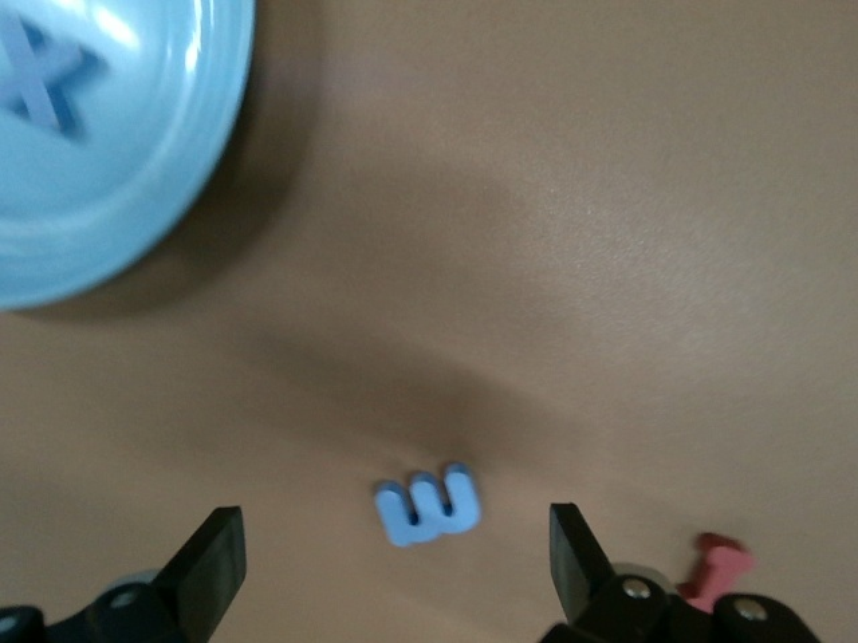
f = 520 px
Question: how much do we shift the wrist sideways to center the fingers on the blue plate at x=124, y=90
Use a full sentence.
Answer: Compared with the fingertips, the blue plate sits off to the side by 9.3 centimetres to the left.

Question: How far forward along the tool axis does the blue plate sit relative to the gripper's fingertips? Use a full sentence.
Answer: Looking down the gripper's axis, the fingertips are behind the blue plate by 2.7 centimetres.

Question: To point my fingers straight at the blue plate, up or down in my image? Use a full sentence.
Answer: In the wrist camera image, pointing straight at the blue plate requires the gripper to move up.

